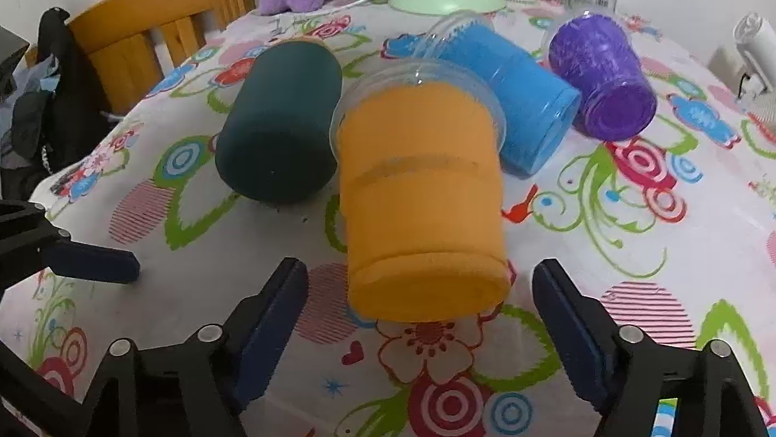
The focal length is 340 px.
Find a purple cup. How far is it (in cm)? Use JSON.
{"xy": [607, 81], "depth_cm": 18.0}
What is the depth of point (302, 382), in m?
0.107
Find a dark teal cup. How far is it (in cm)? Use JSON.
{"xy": [280, 125], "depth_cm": 14.9}
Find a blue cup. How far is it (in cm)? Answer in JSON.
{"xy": [512, 103], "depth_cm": 16.0}
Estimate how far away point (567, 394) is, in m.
0.100
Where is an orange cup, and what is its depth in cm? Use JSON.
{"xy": [423, 203], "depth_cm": 10.0}
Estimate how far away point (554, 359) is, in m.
0.111
